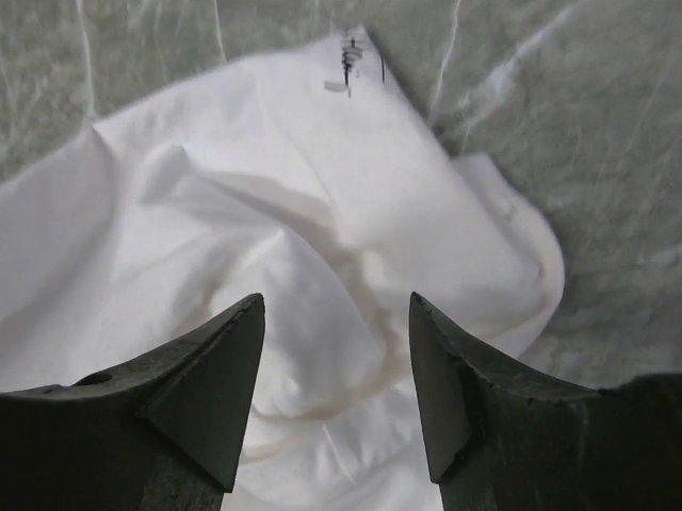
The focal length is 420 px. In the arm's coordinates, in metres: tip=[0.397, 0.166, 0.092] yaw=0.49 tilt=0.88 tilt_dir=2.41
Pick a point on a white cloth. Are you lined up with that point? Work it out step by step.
White cloth: at (294, 186)
Going straight down, the gripper lands at: (378, 288)
Offset right in the picture ~ -0.043 m
Offset up in the picture ~ 0.048 m
Picture right, in the arm's axes = (cos(yaw), sin(yaw)) = (cos(0.49), sin(0.49)) = (0.882, 0.471)
Picture up, in the arm's axes = (-sin(yaw), cos(yaw)) = (-0.471, 0.882)
Move = offset right * picture right + offset up * picture up = -0.043 * (0.882, 0.471) + 0.048 * (-0.471, 0.882) = (-0.061, 0.022) m
Target = tip + move = (0.397, 0.166) + (-0.061, 0.022) = (0.336, 0.188) m
Distance to move = sqrt((-0.061)**2 + 0.022**2) = 0.065 m
Lined up (within 0.02 m)? 0.065 >= 0.02, so no
